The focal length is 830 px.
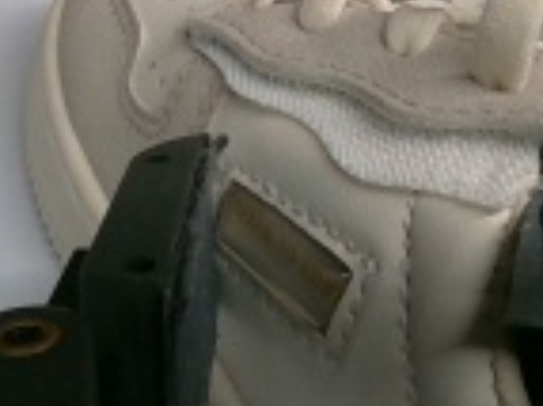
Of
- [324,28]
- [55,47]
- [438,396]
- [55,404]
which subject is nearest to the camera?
[55,404]

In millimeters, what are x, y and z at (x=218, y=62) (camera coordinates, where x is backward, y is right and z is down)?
(-104, -7, -18)

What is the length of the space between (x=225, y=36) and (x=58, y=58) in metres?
0.044

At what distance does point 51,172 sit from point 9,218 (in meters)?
0.015

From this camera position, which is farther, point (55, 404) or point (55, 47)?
point (55, 47)

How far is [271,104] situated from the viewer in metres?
0.097

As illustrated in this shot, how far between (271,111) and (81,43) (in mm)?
49

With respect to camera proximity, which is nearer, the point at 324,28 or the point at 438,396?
the point at 438,396

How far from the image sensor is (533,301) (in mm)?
80

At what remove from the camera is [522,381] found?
0.081 meters

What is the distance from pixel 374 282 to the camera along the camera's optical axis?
86 millimetres

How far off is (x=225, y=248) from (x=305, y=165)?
1.4 cm

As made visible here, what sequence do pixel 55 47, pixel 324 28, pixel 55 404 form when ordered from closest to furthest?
1. pixel 55 404
2. pixel 324 28
3. pixel 55 47

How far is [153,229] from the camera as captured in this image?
79 mm

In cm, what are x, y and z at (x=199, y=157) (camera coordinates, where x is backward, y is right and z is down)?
(-9.5, -0.8, -0.5)

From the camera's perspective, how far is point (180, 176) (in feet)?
0.293

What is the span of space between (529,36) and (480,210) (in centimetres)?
2.2

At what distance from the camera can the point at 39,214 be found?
0.471 ft

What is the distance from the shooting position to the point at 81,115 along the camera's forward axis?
0.415ft

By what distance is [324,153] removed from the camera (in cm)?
9.2

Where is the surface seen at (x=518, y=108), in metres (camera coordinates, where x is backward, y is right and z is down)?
(-0.091, 0.027, -0.011)
